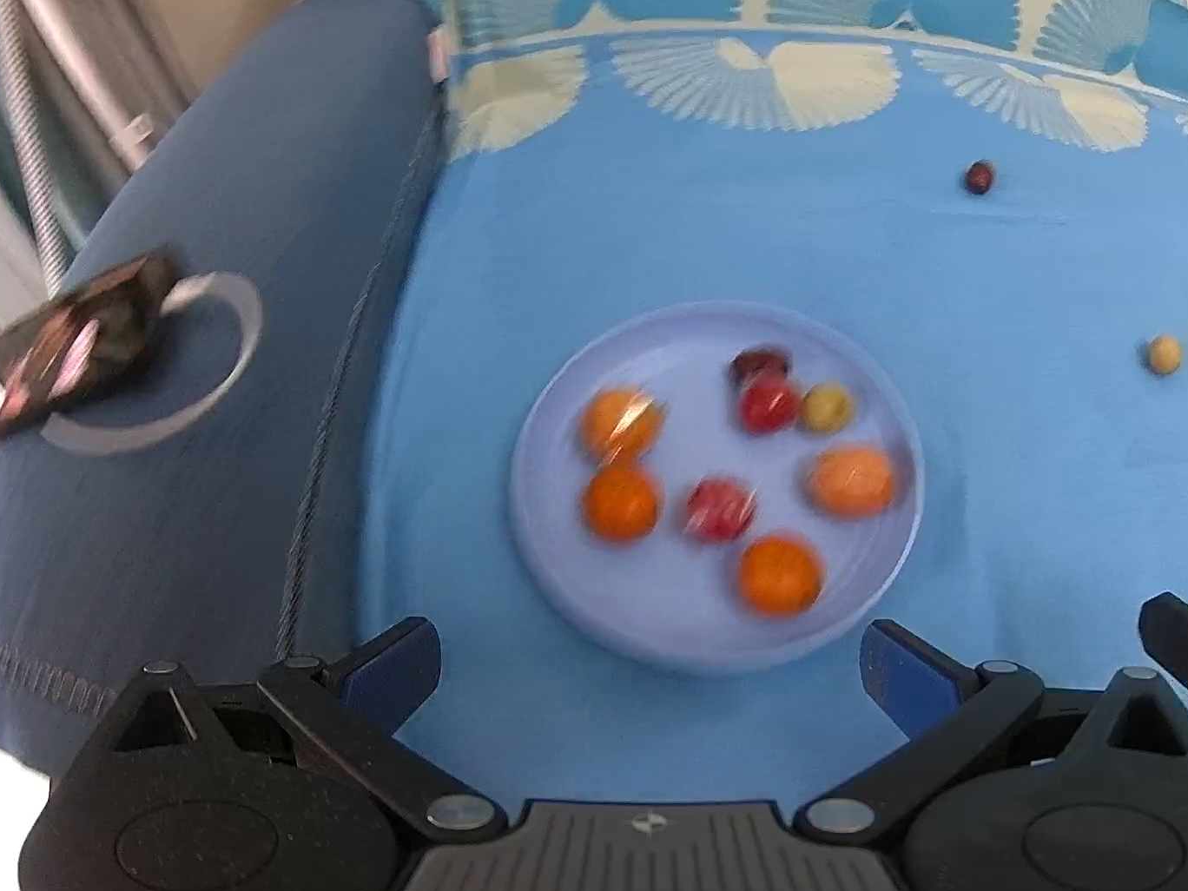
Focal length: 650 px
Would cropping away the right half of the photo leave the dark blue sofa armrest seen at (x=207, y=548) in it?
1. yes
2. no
1
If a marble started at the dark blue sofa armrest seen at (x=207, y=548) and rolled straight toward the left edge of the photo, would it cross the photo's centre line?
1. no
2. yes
1
